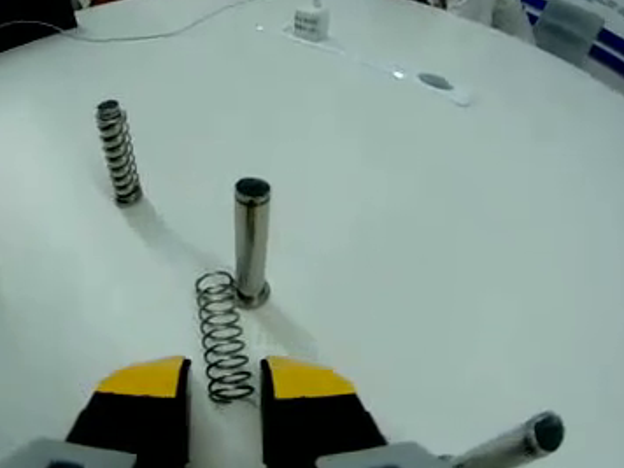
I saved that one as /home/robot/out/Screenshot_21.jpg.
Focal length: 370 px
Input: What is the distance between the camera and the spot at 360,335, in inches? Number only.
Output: 5.8
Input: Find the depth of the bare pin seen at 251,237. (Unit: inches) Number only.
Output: 4.7
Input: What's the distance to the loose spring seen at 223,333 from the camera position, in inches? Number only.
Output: 5.4
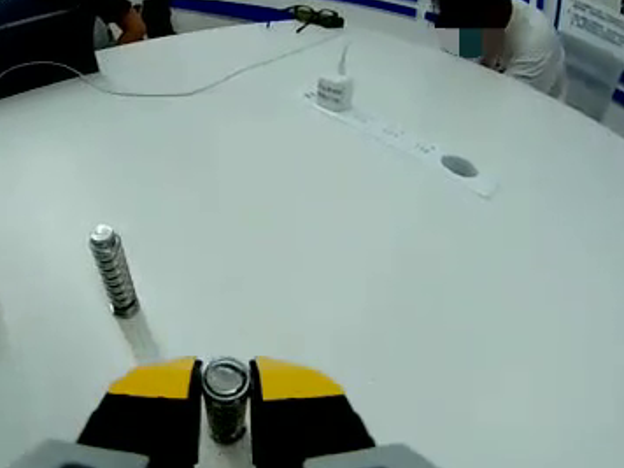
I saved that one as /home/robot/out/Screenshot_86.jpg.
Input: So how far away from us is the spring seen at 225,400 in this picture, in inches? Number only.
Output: 4.2
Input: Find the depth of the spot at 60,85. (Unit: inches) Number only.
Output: 17.4
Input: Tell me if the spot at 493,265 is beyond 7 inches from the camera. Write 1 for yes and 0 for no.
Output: 1
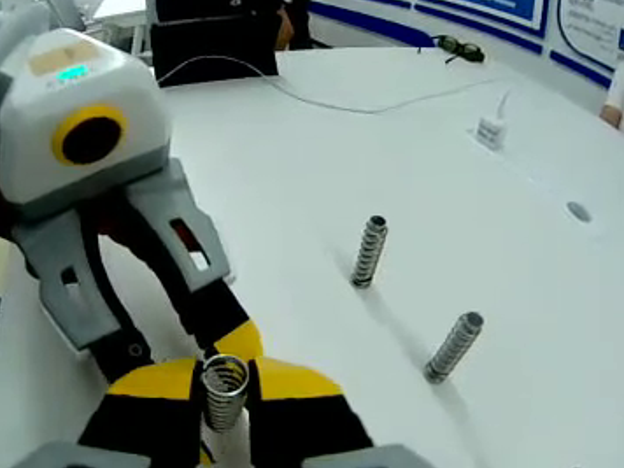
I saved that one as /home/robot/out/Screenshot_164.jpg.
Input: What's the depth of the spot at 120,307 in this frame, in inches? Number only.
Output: 5.5
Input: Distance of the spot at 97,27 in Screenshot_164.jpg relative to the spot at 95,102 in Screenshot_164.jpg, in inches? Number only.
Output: 87.3
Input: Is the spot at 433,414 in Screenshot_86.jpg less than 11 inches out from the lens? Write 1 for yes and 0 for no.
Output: 1
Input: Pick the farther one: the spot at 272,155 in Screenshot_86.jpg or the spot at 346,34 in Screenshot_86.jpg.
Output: spot at 346,34 in Screenshot_86.jpg
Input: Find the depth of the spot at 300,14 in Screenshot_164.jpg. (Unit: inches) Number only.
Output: 80.2
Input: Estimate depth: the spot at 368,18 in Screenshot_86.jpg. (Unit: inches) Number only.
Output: 82.6
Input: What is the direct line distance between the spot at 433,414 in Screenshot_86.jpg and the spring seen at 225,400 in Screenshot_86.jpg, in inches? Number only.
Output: 4.4
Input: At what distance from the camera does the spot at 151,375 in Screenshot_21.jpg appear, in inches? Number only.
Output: 3.4
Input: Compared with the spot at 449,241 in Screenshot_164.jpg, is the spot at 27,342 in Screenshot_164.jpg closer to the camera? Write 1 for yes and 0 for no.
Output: 1
